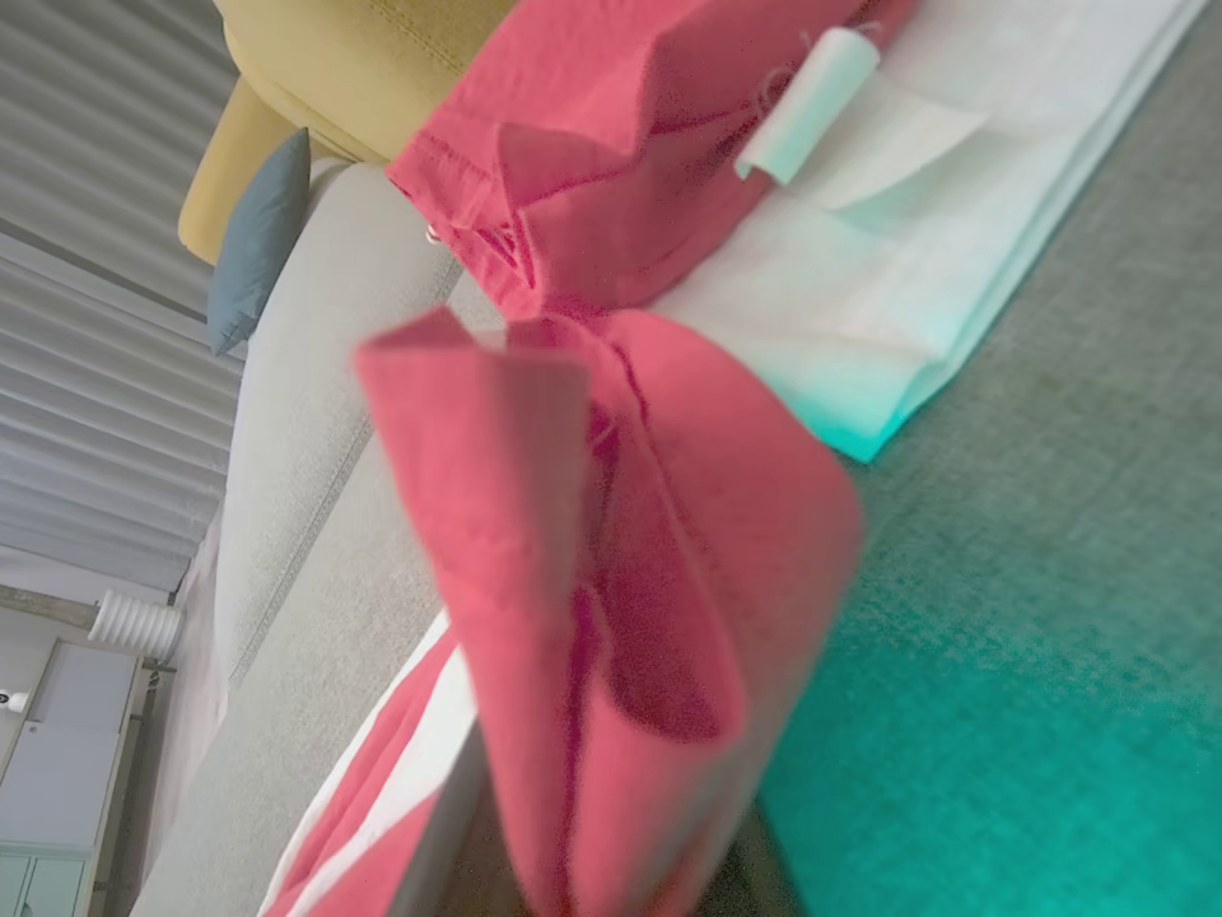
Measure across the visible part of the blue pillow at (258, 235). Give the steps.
Real size ≈ 59.3 cm
Opposite edges: (208, 342), (307, 134)
Apparent size = √((307 − 208)² + (342 − 134)²) = 230 px
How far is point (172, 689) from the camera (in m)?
2.755
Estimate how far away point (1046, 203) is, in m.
0.091
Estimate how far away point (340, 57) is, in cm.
45.7
